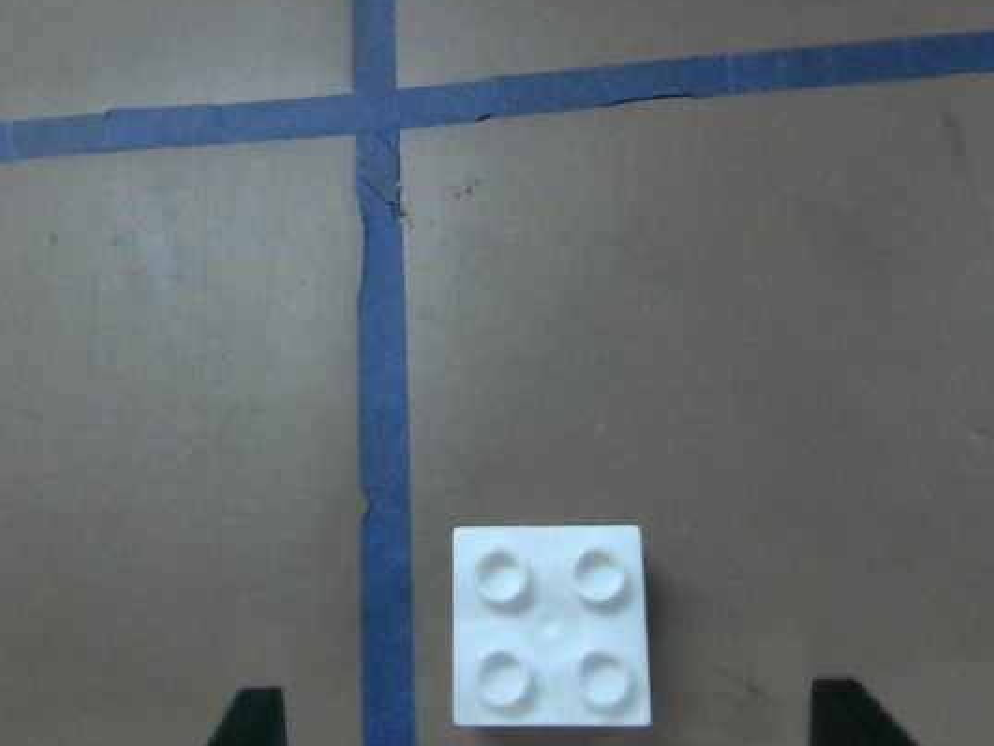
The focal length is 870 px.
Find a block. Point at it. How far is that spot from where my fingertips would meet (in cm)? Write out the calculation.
Where the fingertips would meet: at (542, 706), depth ≈ 16.0 cm
Block: at (551, 635), depth ≈ 14.2 cm
Forward = object depth - fingertip depth = 14.2 - 16.0 = -1.8 cm
Right of the fingertips ≈ 0.0 cm
Down from the fingertips ≈ -1.8 cm
Straight-line distance = √(forward² + right² + down²) = √((-1.8)² + 0.0² + (-1.8)²) = 2.5 cm
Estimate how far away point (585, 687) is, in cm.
13.9
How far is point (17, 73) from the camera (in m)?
0.202
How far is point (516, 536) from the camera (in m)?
0.146
